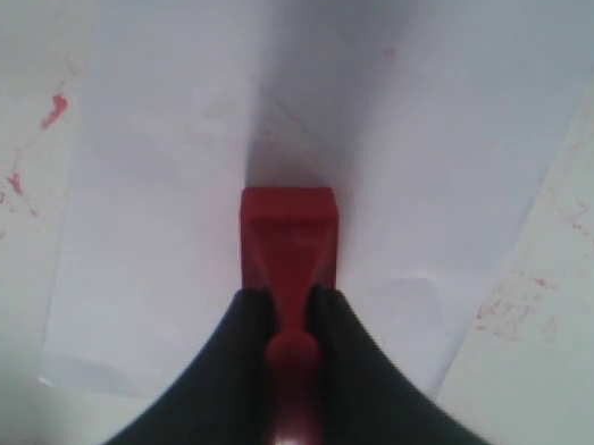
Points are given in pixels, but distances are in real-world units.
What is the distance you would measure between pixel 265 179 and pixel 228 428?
6.7 centimetres

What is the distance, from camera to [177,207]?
0.431 feet

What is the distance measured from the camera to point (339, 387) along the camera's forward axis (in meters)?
0.083

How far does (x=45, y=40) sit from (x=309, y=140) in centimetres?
5.9

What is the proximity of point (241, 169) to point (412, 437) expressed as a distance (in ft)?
0.242

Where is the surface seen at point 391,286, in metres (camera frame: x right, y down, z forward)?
(0.024, 0.016, 0.145)

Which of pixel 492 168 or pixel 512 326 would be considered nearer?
pixel 492 168

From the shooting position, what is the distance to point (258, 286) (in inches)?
4.56

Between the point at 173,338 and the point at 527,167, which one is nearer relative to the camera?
the point at 527,167

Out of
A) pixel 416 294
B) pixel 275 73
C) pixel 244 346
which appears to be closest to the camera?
pixel 244 346

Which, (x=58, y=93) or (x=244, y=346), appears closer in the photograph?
(x=244, y=346)

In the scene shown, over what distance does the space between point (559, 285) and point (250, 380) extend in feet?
0.311

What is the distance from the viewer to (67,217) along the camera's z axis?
132 millimetres

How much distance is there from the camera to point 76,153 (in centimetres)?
12.4

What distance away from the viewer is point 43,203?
130mm

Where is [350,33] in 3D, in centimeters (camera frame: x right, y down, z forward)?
(1.1, -3.9, 11.3)

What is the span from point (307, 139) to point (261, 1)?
0.102 ft

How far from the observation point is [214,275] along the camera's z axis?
0.141 meters

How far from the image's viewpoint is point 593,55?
4.61 inches

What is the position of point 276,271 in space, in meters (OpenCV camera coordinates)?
(-0.004, 0.010, 0.112)

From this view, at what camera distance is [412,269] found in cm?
14.2

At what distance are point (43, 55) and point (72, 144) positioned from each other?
0.020 metres

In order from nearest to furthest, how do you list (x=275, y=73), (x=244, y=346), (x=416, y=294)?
(x=244, y=346) < (x=275, y=73) < (x=416, y=294)
